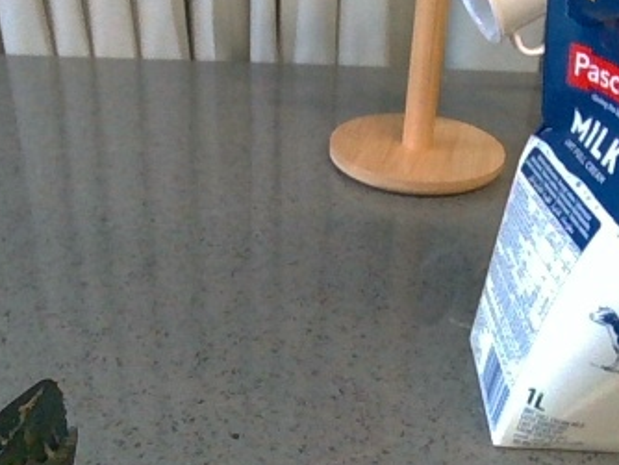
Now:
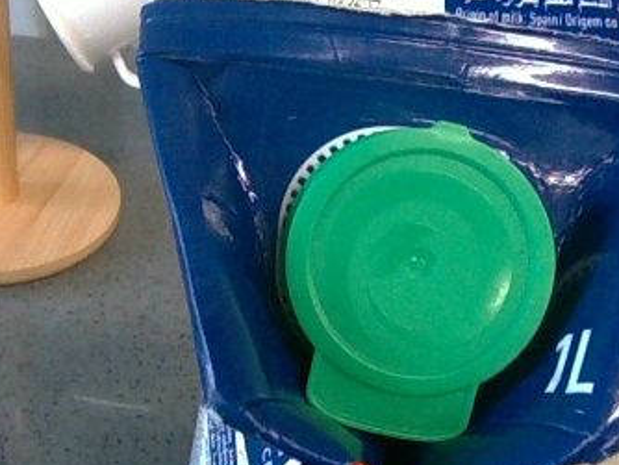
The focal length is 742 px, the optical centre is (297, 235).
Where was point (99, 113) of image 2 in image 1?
[452, 108]
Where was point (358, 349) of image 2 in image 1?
moved
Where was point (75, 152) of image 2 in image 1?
[458, 124]
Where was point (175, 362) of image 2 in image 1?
hidden
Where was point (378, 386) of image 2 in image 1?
moved
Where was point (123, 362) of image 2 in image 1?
hidden
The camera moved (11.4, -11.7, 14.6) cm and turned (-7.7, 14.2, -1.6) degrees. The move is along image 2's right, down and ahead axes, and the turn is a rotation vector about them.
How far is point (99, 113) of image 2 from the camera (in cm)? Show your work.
In image 1: (452, 108)
Lens distortion: small
Without the rotation = (452, 108) rotated by (7.7, -14.2, 1.6) degrees = (273, 8)
Shift in x = 273 − 99 = 174 px
Pixels from centre = 273 − 297 = -24 px
Depth = (focal length × move right − pixels from centre × move ahead) ÷ shift = (742 × 11.4 − (-24) × 14.6) ÷ 174 = (8458.8 − (-350.4)) ÷ 174 = 8809.2 ÷ 174 = 50.6 cm
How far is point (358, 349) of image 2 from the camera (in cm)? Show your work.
In image 1: it moved, so can't triangulate
Depth ≈ 7.7 cm
